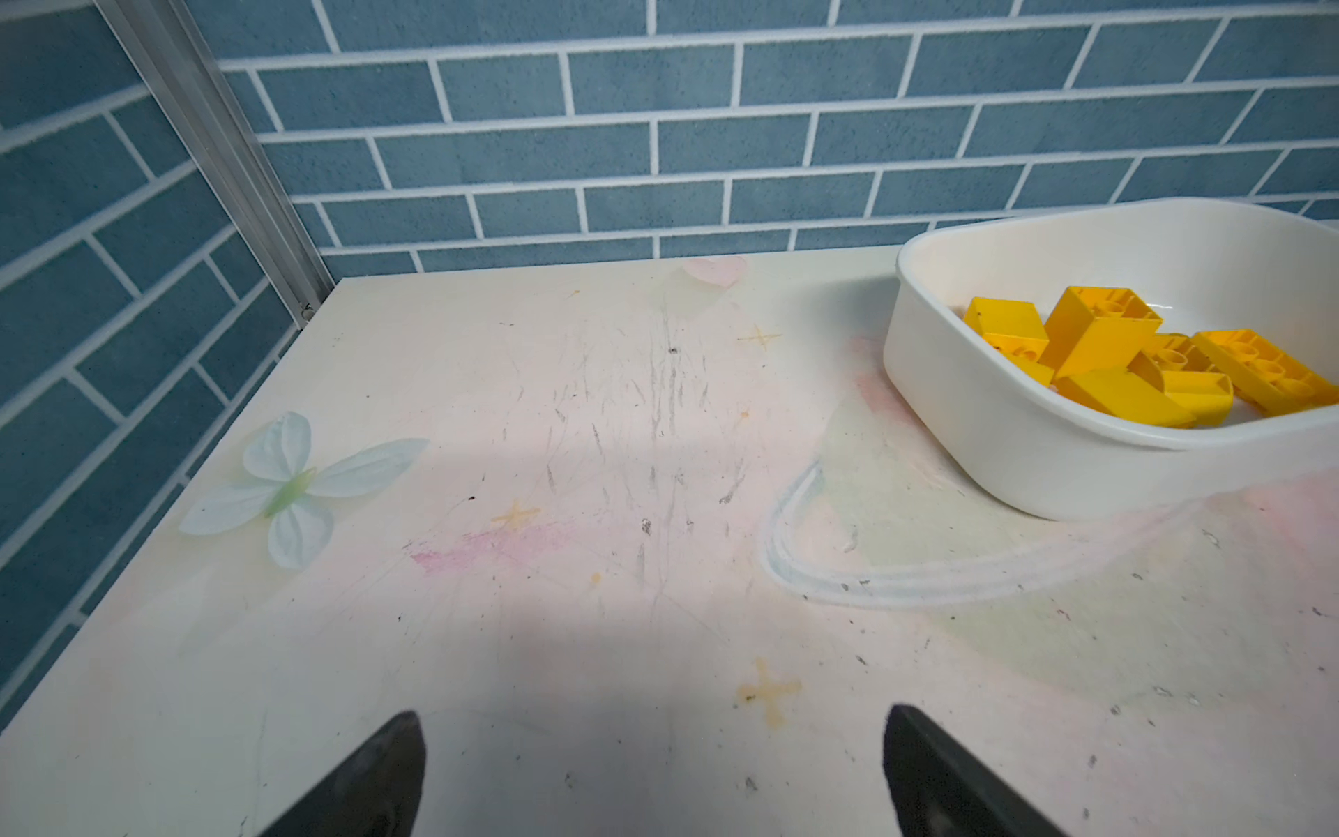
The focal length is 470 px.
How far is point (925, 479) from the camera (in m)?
0.239
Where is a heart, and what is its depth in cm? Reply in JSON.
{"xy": [718, 271], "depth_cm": 38.9}
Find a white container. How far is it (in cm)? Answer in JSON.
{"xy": [1043, 448], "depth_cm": 18.9}
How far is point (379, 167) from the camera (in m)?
0.373
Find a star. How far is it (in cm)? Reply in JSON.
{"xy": [518, 515], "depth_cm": 23.7}
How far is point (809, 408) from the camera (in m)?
0.277
